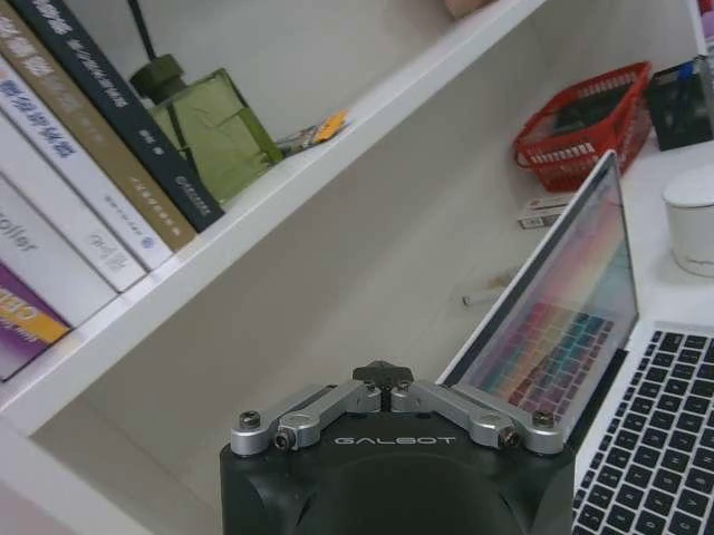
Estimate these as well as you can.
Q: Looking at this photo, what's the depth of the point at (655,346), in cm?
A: Approximately 43 cm.
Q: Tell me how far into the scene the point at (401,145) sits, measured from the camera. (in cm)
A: Approximately 65 cm.
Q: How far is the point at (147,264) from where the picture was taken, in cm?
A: Looks like 28 cm.
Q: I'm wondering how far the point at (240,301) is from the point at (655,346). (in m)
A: It's about 0.44 m.
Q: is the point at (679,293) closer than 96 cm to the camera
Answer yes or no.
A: Yes
